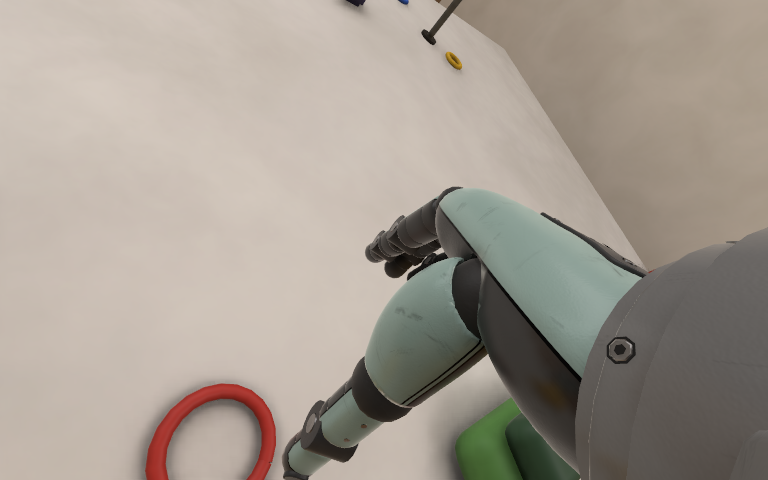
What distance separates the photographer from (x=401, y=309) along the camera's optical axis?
95 millimetres

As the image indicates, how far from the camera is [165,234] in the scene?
1.048 feet

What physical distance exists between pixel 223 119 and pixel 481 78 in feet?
3.44

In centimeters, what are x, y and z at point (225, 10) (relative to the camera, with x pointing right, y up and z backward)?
(-24.7, 35.8, -53.2)

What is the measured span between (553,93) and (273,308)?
237.6 cm

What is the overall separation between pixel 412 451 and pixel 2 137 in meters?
0.47

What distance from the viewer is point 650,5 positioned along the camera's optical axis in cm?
178.4

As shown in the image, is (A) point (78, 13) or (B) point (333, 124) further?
(B) point (333, 124)

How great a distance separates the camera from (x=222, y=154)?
0.40 metres

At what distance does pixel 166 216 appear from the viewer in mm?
328

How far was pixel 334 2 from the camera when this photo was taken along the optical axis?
30.84 inches

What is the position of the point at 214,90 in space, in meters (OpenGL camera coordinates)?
(-0.219, 0.193, -0.440)

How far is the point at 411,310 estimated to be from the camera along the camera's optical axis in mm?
92

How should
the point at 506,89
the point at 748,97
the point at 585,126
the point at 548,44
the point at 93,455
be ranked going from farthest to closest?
the point at 548,44 → the point at 585,126 → the point at 748,97 → the point at 506,89 → the point at 93,455

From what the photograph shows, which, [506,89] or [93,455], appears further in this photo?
[506,89]

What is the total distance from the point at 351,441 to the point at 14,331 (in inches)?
10.46

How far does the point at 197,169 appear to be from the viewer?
372 millimetres

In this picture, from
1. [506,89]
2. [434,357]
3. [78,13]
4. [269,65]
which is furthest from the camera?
[506,89]

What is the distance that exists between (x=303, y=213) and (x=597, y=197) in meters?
1.39

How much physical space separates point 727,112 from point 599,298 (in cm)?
226.9

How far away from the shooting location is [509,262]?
0.08m

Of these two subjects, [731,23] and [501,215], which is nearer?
[501,215]

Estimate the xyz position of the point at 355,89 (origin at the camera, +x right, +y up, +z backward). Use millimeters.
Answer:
(-55, 289, -654)
